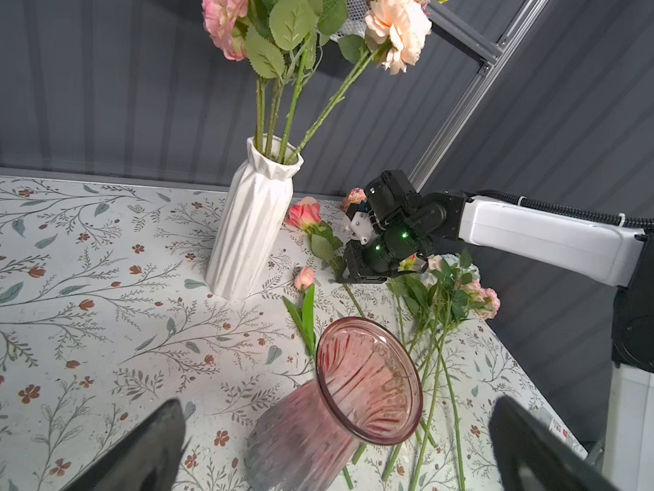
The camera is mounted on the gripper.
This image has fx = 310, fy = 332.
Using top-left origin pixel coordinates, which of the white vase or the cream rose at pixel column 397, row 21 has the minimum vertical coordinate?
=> the cream rose
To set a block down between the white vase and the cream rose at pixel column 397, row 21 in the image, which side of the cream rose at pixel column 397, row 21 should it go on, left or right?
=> left
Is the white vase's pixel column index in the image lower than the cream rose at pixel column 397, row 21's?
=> yes
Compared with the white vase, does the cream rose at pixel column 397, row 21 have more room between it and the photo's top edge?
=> no
